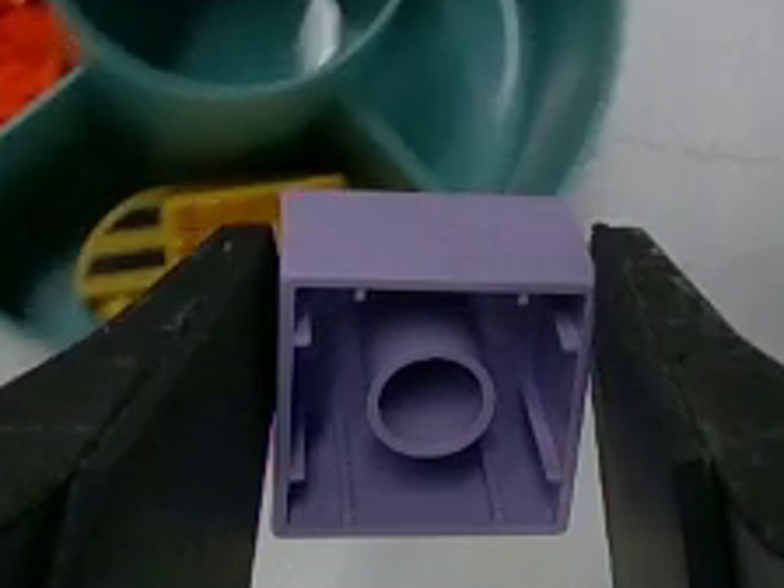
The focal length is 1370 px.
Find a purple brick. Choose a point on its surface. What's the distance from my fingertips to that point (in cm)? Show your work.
Where the fingertips would meet: pixel (428, 256), depth ~ 14.9 cm
Purple brick: pixel (428, 306), depth ~ 14.4 cm
Forward = object depth - fingertip depth = 14.4 - 14.9 = -0.5 cm
Right of the fingertips ~ 0.0 cm
Down from the fingertips ~ 0.5 cm
Straight-line distance = sqrt(forward**2 + right**2 + down**2) = sqrt((-0.5)**2 + 0.0**2 + 0.5**2) = 0.7 cm
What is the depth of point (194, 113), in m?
0.222
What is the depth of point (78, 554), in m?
0.075
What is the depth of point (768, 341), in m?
0.348
